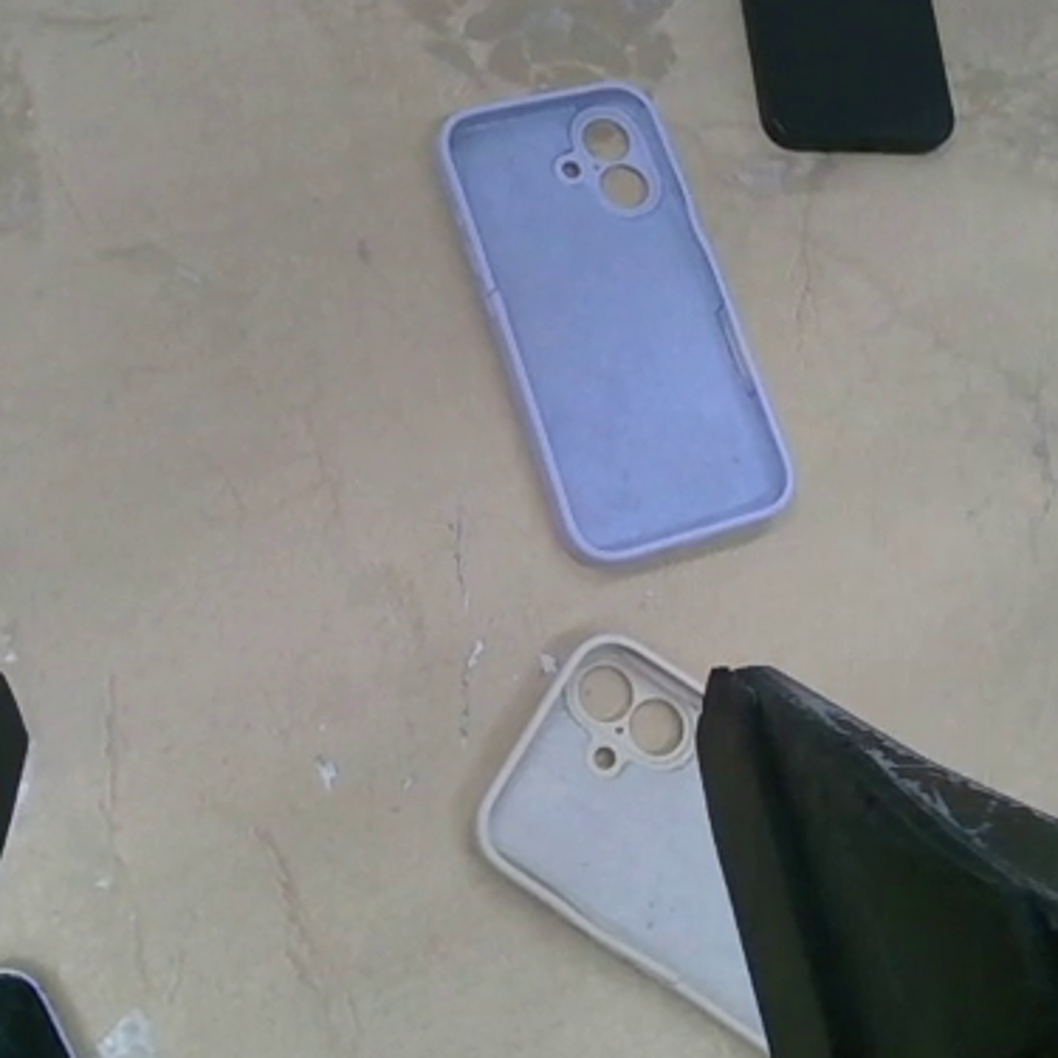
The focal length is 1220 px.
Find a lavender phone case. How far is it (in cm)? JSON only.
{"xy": [653, 430], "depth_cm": 37.4}
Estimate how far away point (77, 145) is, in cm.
36.5
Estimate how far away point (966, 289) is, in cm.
41.3
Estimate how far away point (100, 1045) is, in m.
0.304
